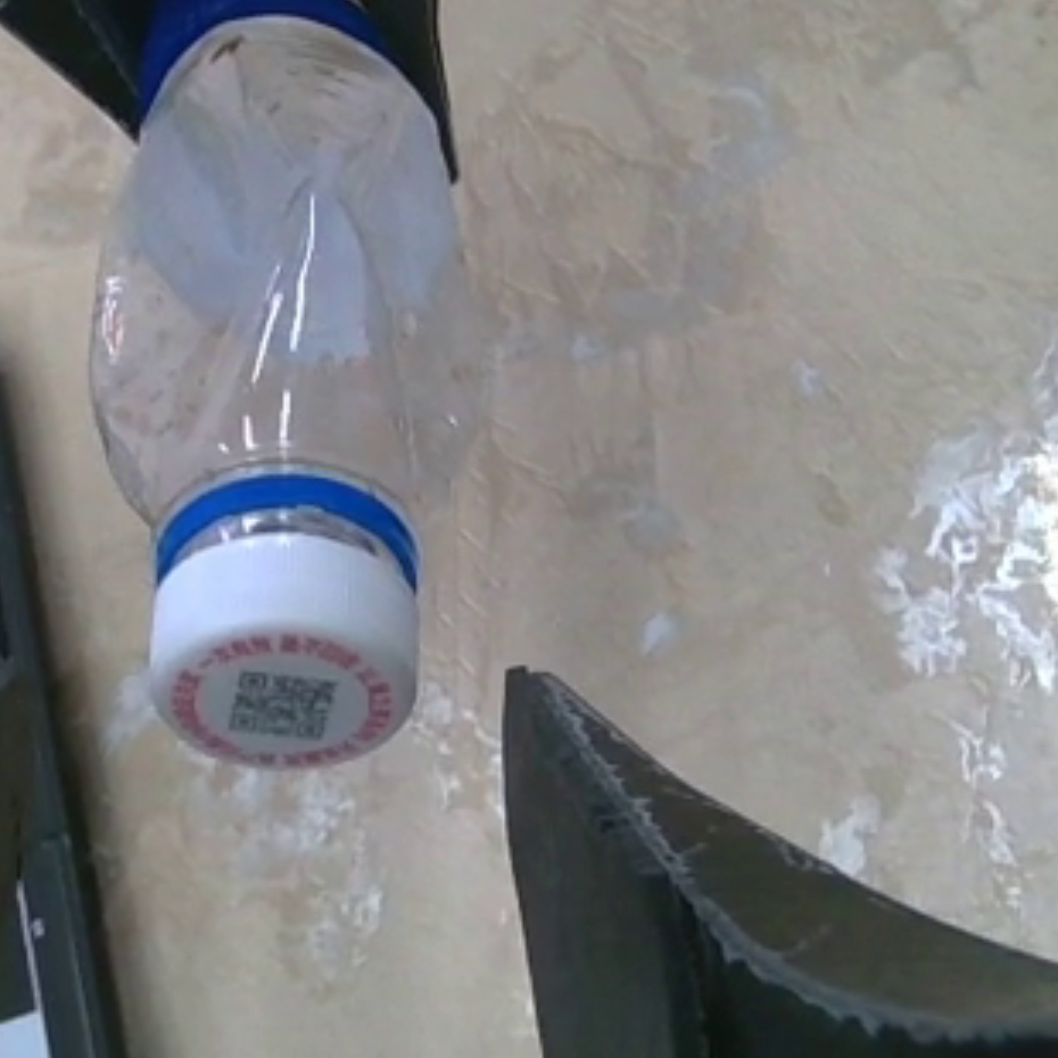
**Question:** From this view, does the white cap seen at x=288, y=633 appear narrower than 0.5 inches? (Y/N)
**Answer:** N

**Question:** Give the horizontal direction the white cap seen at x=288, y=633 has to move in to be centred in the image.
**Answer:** Right

